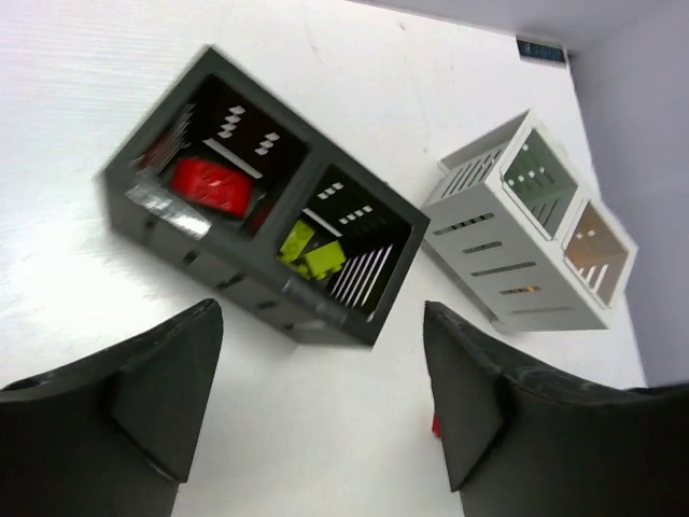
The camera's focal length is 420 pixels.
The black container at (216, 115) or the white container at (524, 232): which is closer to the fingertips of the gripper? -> the black container
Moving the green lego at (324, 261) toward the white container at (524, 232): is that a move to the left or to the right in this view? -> right
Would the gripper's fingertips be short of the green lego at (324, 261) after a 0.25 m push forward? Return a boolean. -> false
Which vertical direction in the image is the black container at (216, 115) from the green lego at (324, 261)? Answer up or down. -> up
